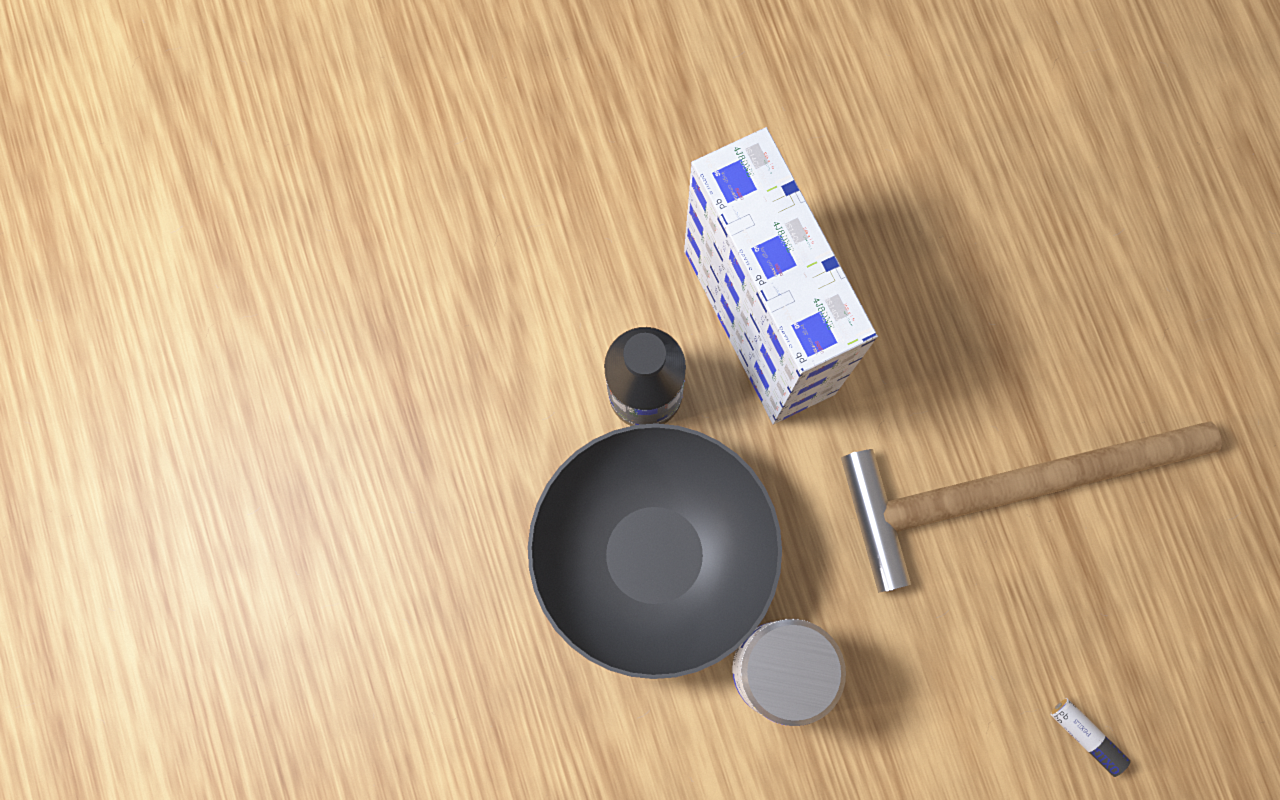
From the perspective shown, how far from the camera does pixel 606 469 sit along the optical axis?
3.452ft

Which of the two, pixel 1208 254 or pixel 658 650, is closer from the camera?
pixel 658 650

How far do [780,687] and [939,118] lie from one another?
1.653ft

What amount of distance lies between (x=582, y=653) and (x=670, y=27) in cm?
53.6

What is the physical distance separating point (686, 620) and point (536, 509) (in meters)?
0.152

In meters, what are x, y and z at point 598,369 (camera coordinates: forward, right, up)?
(1.096, -0.034, 0.025)

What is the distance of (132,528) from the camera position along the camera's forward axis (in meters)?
1.076

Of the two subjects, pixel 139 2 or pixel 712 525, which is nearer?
pixel 712 525

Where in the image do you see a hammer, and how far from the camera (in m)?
[999, 489], 1.050 m

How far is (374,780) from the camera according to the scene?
1.039 m

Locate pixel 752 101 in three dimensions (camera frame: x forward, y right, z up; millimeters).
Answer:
(1137, 95, 253)

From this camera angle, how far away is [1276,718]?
1042mm

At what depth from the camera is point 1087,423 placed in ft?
3.560

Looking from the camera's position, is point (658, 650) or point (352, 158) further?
point (352, 158)

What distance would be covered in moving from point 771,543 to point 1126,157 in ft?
1.486

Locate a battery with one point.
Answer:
(1090,737)

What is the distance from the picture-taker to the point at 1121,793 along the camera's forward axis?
40.66 inches

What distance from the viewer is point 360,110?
1.139 meters

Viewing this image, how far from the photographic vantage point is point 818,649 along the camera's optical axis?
3.104ft
